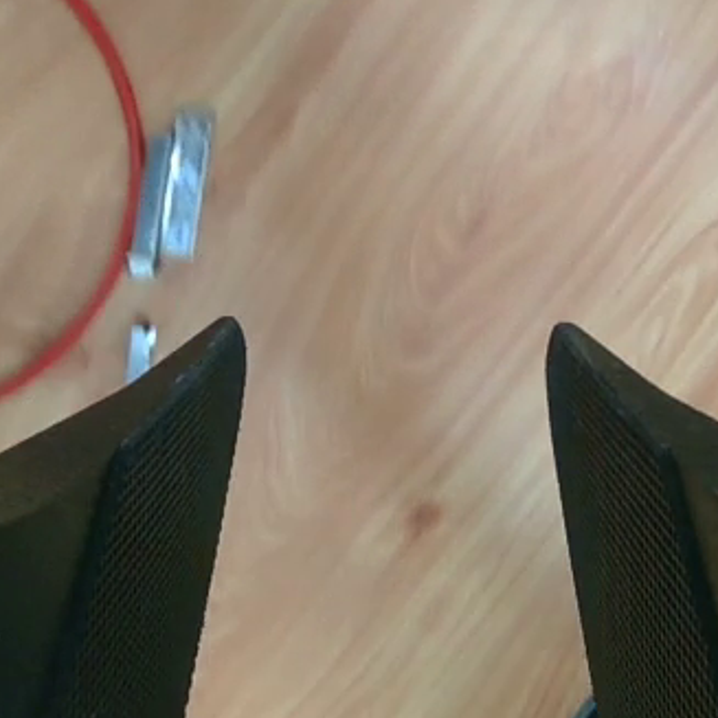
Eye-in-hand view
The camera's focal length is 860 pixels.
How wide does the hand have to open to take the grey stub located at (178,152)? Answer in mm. Looks like 23 mm.
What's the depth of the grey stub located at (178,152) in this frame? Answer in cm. Its depth is about 33.0 cm.
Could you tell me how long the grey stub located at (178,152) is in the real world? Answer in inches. It's about 2.5 in long.
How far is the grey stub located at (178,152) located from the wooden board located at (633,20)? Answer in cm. Looks like 18.9 cm.
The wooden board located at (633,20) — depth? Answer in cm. The camera is 34.8 cm from the wooden board located at (633,20).
